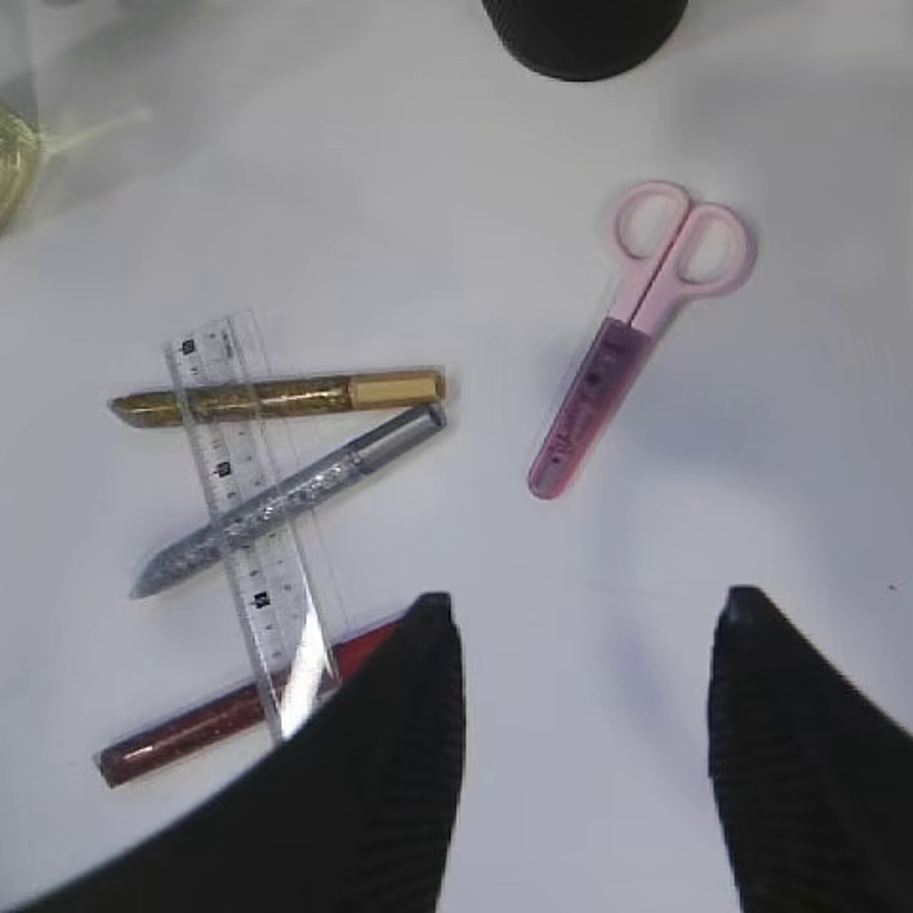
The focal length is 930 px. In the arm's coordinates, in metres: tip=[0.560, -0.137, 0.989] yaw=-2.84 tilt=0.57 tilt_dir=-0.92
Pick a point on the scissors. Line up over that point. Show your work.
Scissors: at (655, 280)
Going straight down, the gripper lands at: (695, 554)
Offset right in the image ≈ -0.013 m
Offset up in the image ≈ 0.097 m
Image right, in the arm's axes = (cos(yaw), sin(yaw)) = (cos(-2.84), sin(-2.84)) = (-0.955, -0.297)
Image up, in the arm's axes = (-sin(yaw), cos(yaw)) = (0.297, -0.955)
Move = offset right × image right + offset up × image up = -0.013 × (-0.955, -0.297) + 0.097 × (0.297, -0.955) = (0.041, -0.089) m
Target = tip + move = (0.560, -0.137) + (0.041, -0.089) = (0.601, -0.226) m
Length of the move = √(0.041² + (-0.089)²) = 0.098 m
Already lined up (within 0.02 m)? 0.098 ≥ 0.02, so no
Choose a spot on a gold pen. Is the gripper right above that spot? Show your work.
Gold pen: at (392, 388)
Going straight down, the gripper lands at: (695, 554)
Offset right in the image ≈ -0.107 m
Offset up in the image ≈ 0.060 m
Image right, in the arm's axes = (cos(yaw), sin(yaw)) = (cos(-2.84), sin(-2.84)) = (-0.955, -0.297)
Image up, in the arm's axes = (-sin(yaw), cos(yaw)) = (0.297, -0.955)
Move = offset right × image right + offset up × image up = -0.107 × (-0.955, -0.297) + 0.060 × (0.297, -0.955) = (0.120, -0.026) m
Target = tip + move = (0.560, -0.137) + (0.120, -0.026) = (0.680, -0.163) m
Length of the move = √(0.120² + (-0.026)²) = 0.123 m
Lined up (within 0.02 m)? 0.123 ≥ 0.02, so no
